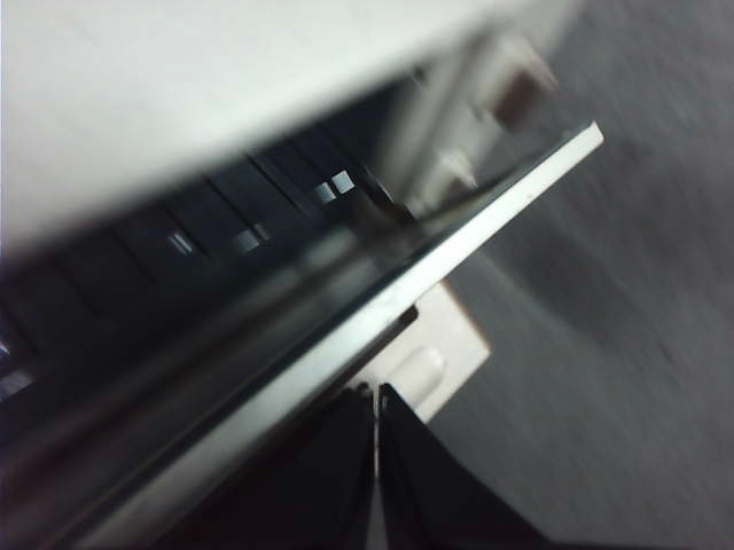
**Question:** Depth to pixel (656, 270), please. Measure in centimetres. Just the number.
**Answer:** 39.6

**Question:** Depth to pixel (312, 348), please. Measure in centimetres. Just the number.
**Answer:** 12.0

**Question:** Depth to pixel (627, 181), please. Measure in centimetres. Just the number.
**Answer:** 43.4

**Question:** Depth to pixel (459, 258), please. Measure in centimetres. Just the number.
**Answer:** 14.0

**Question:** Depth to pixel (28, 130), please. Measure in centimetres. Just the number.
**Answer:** 10.6

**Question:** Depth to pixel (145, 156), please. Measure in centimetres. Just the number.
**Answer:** 11.0

